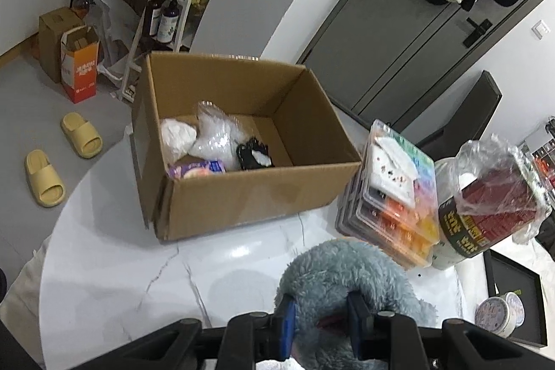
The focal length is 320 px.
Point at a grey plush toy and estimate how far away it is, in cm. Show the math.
Position in the image: (334, 268)
Endpoints: (300, 364), (393, 260)
Span in the image = √((393 - 300)² + (364 - 260)²) = 140 px
Real span ≈ 6.9 cm
Distance = focal length × real span / span in the image = 320 × 6.9 / 140 = 15.8 cm
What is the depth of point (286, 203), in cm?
30.8
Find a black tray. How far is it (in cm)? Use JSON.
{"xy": [508, 274], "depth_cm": 110.4}
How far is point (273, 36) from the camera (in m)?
0.81
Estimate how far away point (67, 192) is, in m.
0.79
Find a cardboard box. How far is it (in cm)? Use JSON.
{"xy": [279, 102], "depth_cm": 39.3}
